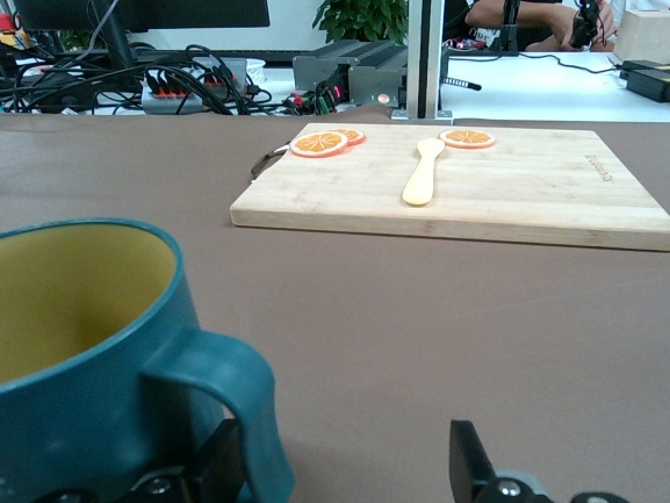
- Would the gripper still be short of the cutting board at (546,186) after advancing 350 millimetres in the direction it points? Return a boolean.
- false
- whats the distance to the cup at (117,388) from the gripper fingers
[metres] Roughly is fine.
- The cup at (117,388) is 0.09 metres away.
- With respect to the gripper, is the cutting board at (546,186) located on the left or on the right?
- The cutting board at (546,186)? right.
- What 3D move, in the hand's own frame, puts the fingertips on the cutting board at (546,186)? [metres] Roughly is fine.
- It's 0.15 metres to the right, 0.12 metres up and 0.22 metres forward in the gripper's frame.
